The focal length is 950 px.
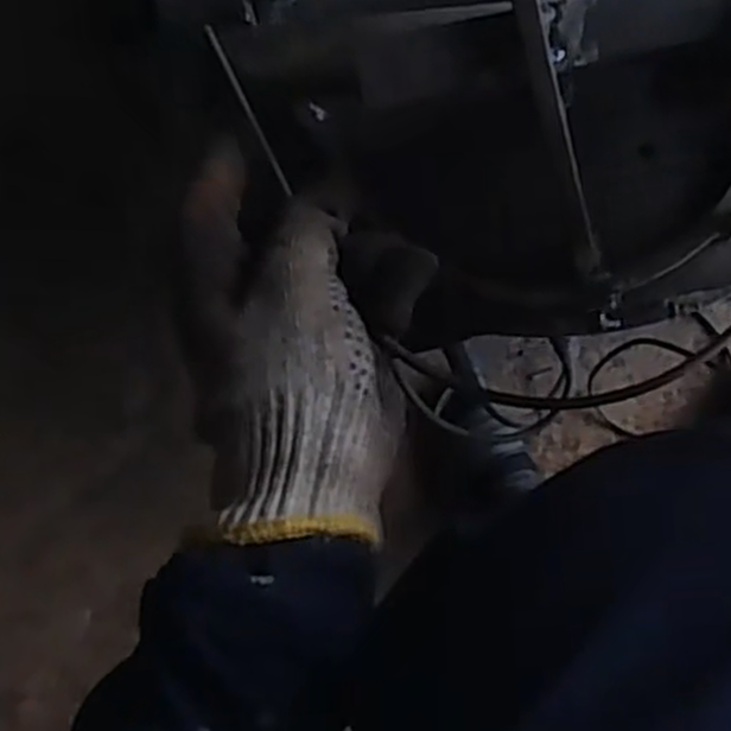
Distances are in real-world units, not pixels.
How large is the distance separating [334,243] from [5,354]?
1291mm

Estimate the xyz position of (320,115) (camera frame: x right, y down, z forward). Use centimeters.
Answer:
(-2.0, -12.0, 45.7)

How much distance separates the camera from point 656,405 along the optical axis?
47.69 inches

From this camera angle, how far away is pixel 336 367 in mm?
334

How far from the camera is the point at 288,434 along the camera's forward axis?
1.084ft

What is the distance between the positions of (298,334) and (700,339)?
98.8 cm

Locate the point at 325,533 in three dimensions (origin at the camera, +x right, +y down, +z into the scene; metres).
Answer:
(-0.011, 0.055, 0.331)

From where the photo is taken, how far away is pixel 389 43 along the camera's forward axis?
0.352 metres

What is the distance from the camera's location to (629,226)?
1.372 ft

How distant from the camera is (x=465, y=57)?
34.8 cm

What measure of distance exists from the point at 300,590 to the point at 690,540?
4.98 inches

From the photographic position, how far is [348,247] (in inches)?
14.94

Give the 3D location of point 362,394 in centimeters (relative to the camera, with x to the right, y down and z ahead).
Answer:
(0.1, 1.0, 33.9)

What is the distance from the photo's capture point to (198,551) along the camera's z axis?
13.05 inches

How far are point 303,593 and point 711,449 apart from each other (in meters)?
0.159

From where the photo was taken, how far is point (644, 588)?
27.2 cm
